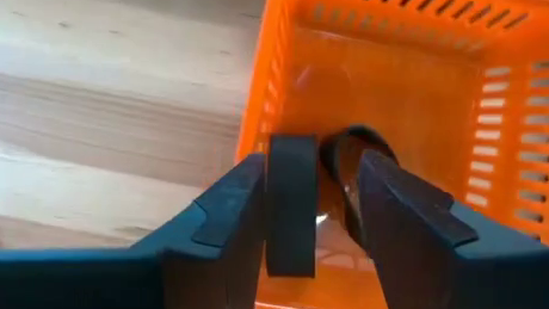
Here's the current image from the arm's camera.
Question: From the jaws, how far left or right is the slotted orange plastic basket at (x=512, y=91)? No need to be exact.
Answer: Roughly 8 cm right.

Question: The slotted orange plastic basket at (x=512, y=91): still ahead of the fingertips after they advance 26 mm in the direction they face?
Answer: Yep

